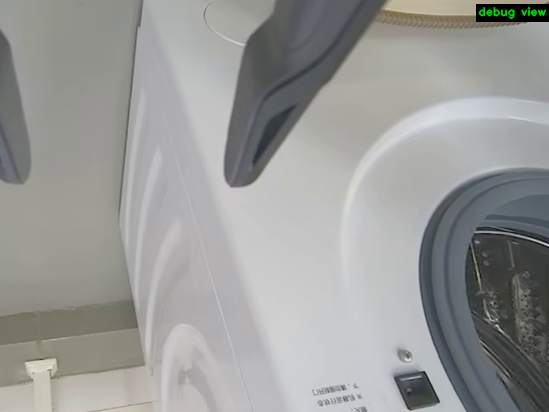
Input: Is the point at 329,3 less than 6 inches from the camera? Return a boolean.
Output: True
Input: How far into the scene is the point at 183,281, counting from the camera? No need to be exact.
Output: 18 inches
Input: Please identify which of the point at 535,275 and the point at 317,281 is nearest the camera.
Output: The point at 317,281
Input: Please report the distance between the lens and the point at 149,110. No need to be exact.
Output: 20 inches
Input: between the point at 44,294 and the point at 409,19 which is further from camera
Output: The point at 44,294
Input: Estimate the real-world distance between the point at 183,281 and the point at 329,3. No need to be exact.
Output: 16 inches
